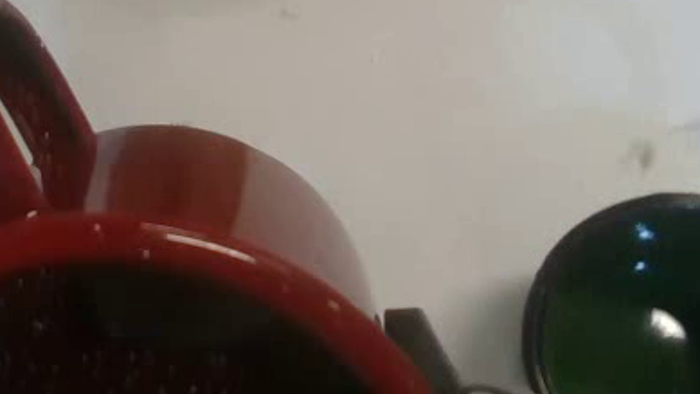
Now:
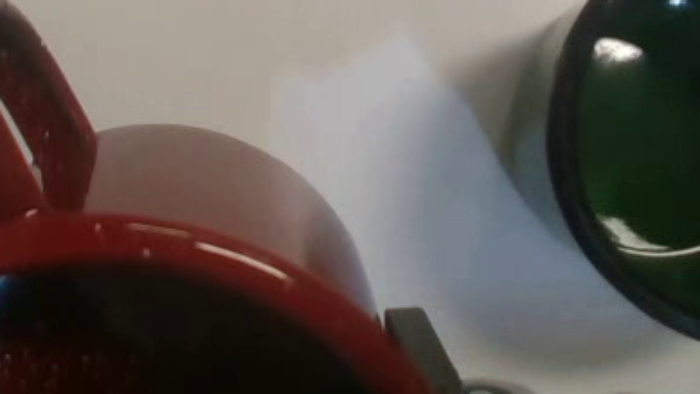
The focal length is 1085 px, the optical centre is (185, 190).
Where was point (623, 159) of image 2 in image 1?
[610, 375]
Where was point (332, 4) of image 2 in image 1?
[414, 221]
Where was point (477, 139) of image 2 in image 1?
[504, 338]
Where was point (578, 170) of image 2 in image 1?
[542, 345]
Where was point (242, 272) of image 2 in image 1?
moved
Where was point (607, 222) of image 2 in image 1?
out of view
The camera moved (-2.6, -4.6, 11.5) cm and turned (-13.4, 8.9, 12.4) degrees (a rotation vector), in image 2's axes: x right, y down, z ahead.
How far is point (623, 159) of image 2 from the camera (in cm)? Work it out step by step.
Same point in image 1: (610, 375)
Lens distortion: small
Without the rotation = (610, 375) rotated by (13.4, -8.9, -12.4) degrees = (426, 45)
Disparity in x = 426 - 623 = -197 px
Pixels from centre = 426 - 185 = 241 px
Depth = (focal length * move right - pixels from centre * move ahead) / disparity = (1085 * (-2.6) - 241 * 11.5) / (-197) = (-2821 - 2771.5) / (-197) = -5592.5 / (-197) = 28.4 cm
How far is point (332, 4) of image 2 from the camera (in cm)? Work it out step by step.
Same point in image 1: (414, 221)
Lens distortion: small
Without the rotation = (414, 221) rotated by (13.4, -8.9, -12.4) degrees = (220, -65)
Disparity in x = 220 - 332 = -112 px
Pixels from centre = 220 - 185 = 35 px
Depth = (focal length * move right - pixels from centre * move ahead) / disparity = (1085 * (-2.6) - 35 * 11.5) / (-112) = (-2821 - 402.5) / (-112) = -3223.5 / (-112) = 28.8 cm
